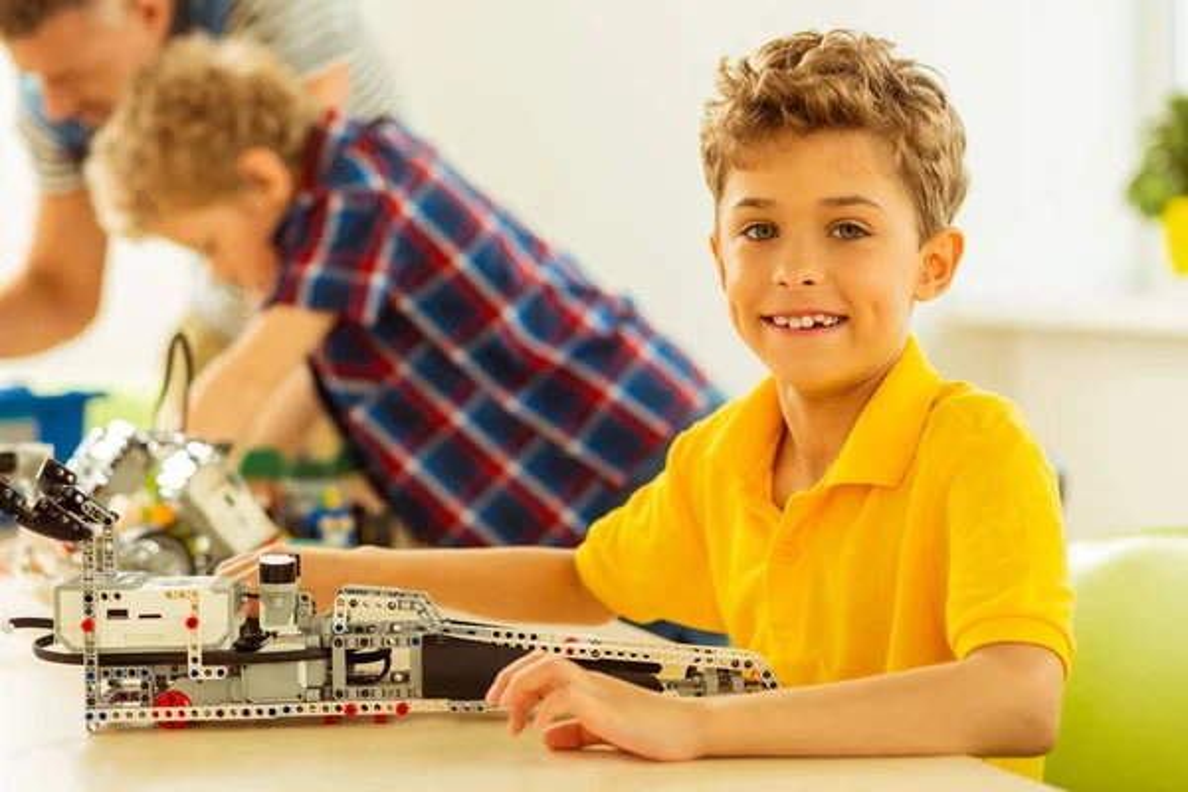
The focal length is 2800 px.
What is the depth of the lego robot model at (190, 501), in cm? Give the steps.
Edge pixels: (123, 420), (208, 571)
Real size ≈ 11.8 cm
Apparent size = √((208 − 123)² + (571 − 420)²) = 173 px
Depth = focal length × real size / apparent size = 2800 × 11.8 / 173 = 191.0 cm
